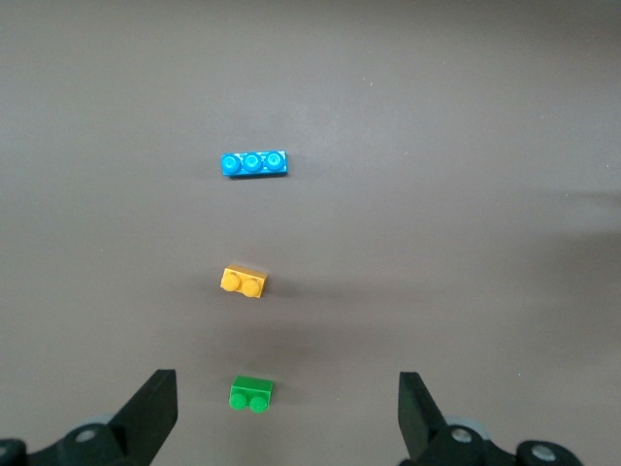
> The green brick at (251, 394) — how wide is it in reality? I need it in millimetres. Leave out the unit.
65
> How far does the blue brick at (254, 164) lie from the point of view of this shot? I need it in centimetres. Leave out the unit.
54.0
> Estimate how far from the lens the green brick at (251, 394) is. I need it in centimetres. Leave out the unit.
58.4
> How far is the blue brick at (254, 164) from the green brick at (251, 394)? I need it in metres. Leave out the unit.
0.352
